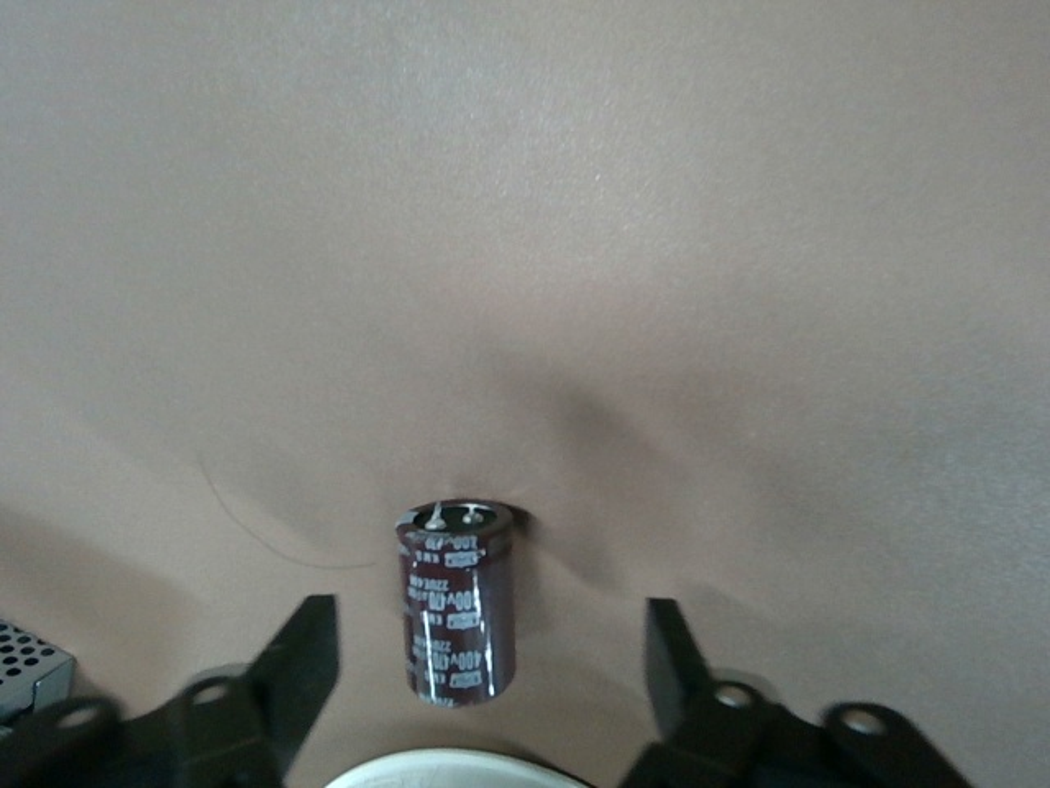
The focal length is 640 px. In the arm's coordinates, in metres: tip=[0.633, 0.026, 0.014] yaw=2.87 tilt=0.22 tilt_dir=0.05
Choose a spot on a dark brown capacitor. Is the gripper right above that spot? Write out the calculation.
Dark brown capacitor: pixel (453, 549)
Going straight down, the gripper lands at: (490, 641)
Gap right in the picture ≈ -0.007 m
Gap up in the picture ≈ 0.028 m
Picture right, in the arm's axes = (cos(yaw), sin(yaw)) = (cos(2.87), sin(2.87)) = (-0.963, 0.268)
Picture up, in the arm's axes = (-sin(yaw), cos(yaw)) = (-0.268, -0.963)
Move = gap right * picture right + gap up * picture up = -0.007 * (-0.963, 0.268) + 0.028 * (-0.268, -0.963) = (-0.001, -0.029) m
New position = tip + move = (0.633, 0.026) + (-0.001, -0.029) = (0.632, -0.003) m
Length of the move = sqrt((-0.001)^2 + (-0.029)^2) = 0.029 m
Lined up (within 0.02 m)? 0.029 >= 0.02, so no
